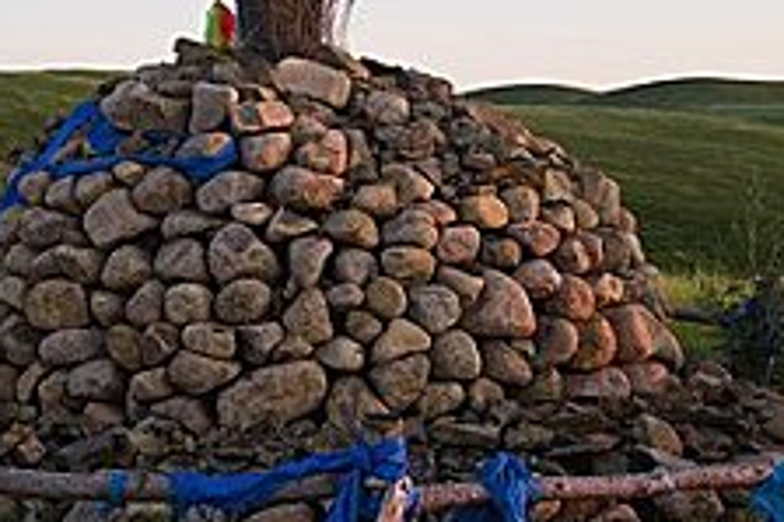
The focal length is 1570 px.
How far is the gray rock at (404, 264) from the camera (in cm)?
825.0
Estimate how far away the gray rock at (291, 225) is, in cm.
828.9
